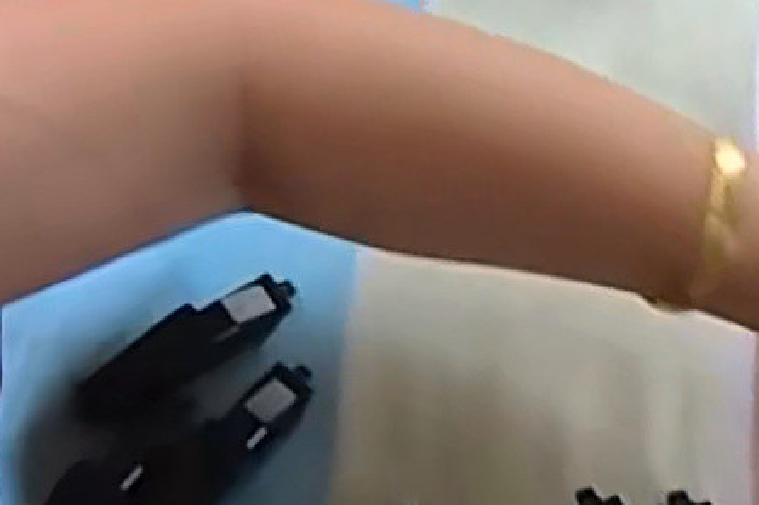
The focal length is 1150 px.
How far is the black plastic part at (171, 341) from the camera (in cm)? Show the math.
Edges: (78, 416), (288, 281)
Physical size ≈ 8.2 cm
Apparent size = √((288 − 78)² + (416 − 281)²) = 250 px
Depth = focal length × physical size / apparent size = 1150 × 8.2 / 250 = 37.7 cm
